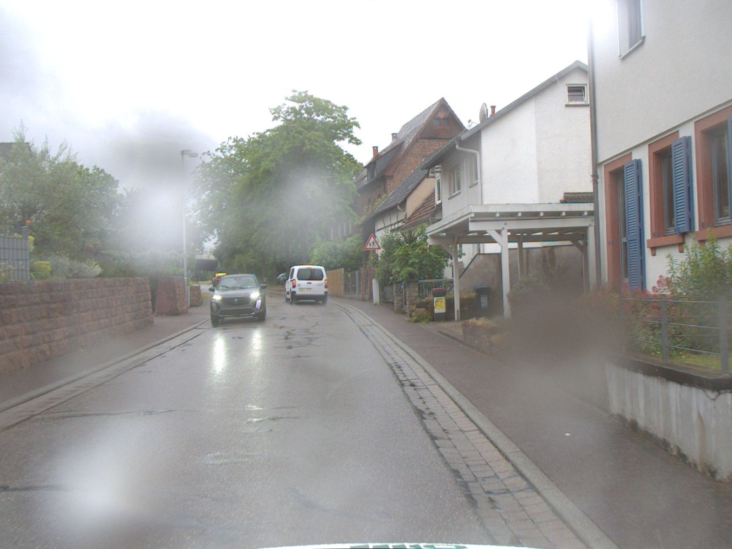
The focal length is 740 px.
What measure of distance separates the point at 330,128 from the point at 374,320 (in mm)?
40238

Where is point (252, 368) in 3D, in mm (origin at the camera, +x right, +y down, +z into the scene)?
(-1833, 1444, 11966)

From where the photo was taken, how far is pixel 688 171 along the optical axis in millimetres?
11072

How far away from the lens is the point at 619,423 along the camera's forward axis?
6.96 meters

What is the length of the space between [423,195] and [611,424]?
109 feet

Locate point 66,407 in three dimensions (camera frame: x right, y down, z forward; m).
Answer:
(-3.63, 1.54, 8.96)

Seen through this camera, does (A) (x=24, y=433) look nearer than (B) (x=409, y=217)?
Yes

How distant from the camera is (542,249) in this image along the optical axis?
892 inches

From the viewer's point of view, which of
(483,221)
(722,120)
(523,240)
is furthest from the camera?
(523,240)

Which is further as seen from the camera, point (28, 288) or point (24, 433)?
point (28, 288)

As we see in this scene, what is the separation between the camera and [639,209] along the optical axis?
13.0 metres

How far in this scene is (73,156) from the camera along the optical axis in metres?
18.8

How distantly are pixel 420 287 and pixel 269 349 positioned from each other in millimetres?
12793

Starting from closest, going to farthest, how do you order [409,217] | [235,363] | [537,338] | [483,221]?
[537,338], [235,363], [483,221], [409,217]

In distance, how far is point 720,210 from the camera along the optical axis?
1072cm

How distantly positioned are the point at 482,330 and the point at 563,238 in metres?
9.33

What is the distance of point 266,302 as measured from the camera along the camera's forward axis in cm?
2512

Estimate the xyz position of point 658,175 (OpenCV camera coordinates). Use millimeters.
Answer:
(4943, -1600, 12461)

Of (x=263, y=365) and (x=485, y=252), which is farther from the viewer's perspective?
(x=485, y=252)

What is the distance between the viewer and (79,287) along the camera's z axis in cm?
1601

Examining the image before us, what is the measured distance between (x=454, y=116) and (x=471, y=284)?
169 feet

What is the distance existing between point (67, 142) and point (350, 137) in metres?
44.8

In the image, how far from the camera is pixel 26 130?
60.1ft
